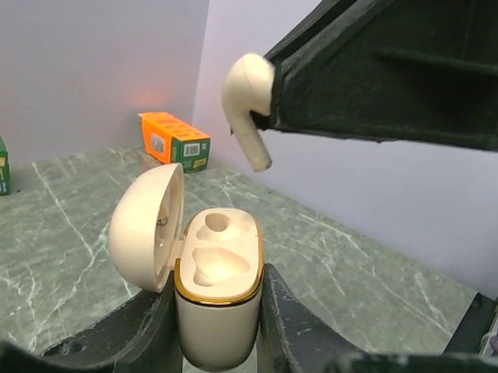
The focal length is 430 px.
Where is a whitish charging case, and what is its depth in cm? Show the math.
Position in the image: (215, 260)
Endpoints: (135, 181), (255, 331)
Span in pixels = sqrt((255 - 135)**2 + (331 - 181)**2) = 192 px
Physical span ~ 5.0 cm
Depth = focal length * physical span / span in pixels = 430 * 5.0 / 192 = 11.2 cm
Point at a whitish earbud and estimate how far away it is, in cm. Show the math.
Position in the image: (250, 78)
Endpoints: (245, 154), (249, 54)
Span in pixels = sqrt((249 - 245)**2 + (154 - 54)**2) = 100 px
Physical span ~ 2.6 cm
Depth = focal length * physical span / span in pixels = 430 * 2.6 / 100 = 11.2 cm
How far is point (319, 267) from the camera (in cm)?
64.0
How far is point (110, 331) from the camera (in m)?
0.09
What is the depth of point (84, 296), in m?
0.49
